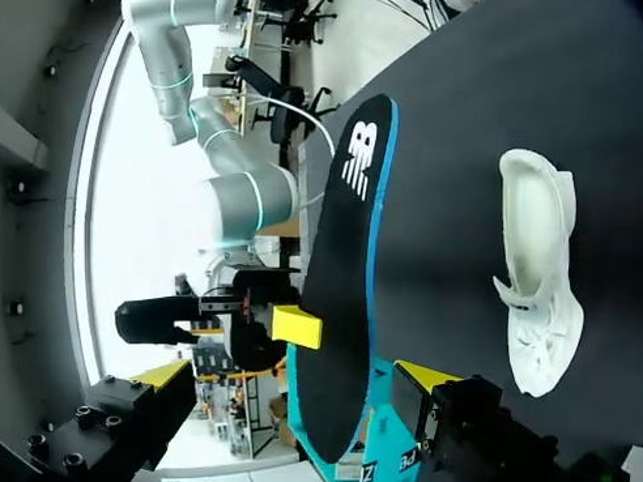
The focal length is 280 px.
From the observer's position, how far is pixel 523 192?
0.25 meters

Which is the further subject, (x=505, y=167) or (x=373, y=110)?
(x=505, y=167)

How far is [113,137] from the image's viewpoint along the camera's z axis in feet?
8.19

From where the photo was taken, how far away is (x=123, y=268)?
2.54 meters

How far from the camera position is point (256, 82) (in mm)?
2193

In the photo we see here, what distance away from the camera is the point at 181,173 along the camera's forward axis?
286.4cm

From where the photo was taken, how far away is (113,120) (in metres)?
2.48

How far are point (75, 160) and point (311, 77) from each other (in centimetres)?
283.9

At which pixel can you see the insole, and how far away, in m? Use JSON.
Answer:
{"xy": [339, 294], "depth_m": 0.169}

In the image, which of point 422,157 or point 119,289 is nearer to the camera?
point 422,157

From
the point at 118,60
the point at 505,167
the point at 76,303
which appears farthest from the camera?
the point at 118,60

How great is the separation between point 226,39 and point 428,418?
14.902 ft

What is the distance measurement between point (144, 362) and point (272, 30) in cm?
505.8

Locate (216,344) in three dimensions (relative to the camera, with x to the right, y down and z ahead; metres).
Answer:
(-1.064, 1.050, 2.529)

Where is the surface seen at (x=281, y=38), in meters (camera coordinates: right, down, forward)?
(-0.523, -3.195, 3.444)

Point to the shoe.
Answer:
(540, 267)

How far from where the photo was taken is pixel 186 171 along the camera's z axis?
2889 mm

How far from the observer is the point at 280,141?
240.0 centimetres

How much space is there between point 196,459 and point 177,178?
11.220ft
